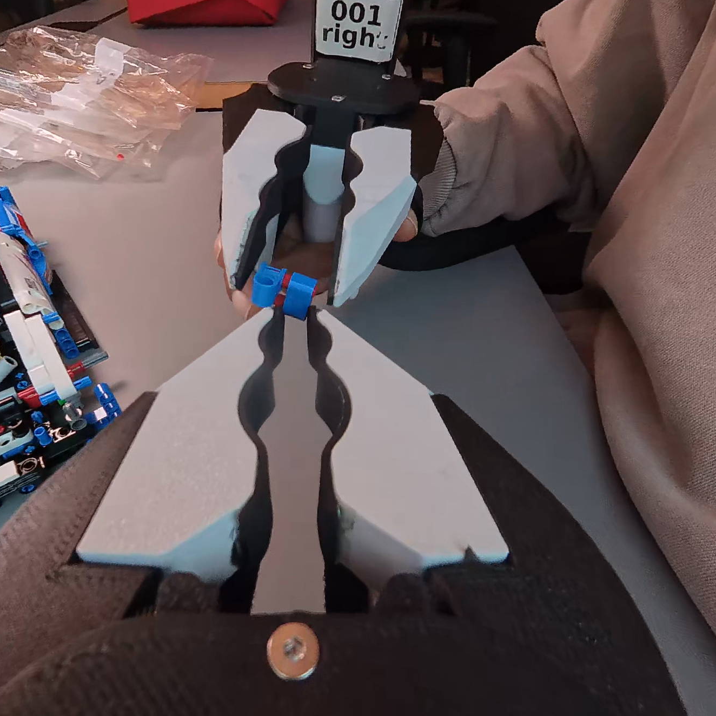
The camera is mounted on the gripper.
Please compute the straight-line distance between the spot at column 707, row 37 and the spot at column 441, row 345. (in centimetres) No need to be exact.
21 centimetres
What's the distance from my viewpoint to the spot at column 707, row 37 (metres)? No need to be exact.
0.25 metres
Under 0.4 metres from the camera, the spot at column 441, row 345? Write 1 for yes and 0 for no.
1
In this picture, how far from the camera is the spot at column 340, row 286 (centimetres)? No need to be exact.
14 centimetres
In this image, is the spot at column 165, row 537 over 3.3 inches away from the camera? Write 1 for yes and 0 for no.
0
